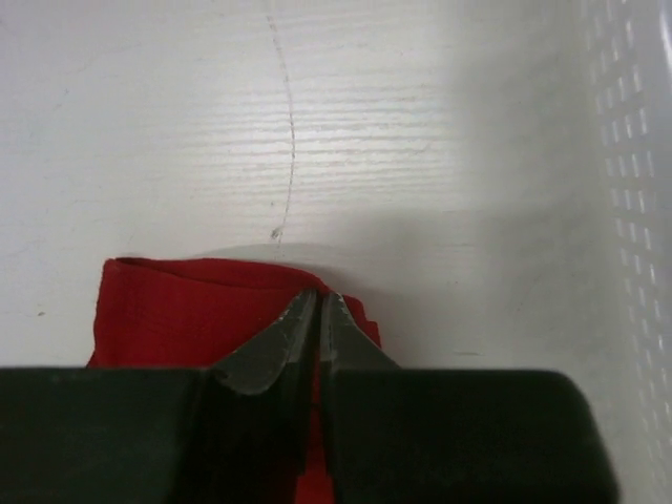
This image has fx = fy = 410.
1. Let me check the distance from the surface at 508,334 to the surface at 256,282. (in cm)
11.0
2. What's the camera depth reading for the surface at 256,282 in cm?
18.1
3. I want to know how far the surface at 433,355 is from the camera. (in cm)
17.8
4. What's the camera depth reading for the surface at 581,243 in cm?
16.5
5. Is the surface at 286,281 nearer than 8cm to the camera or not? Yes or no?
No.
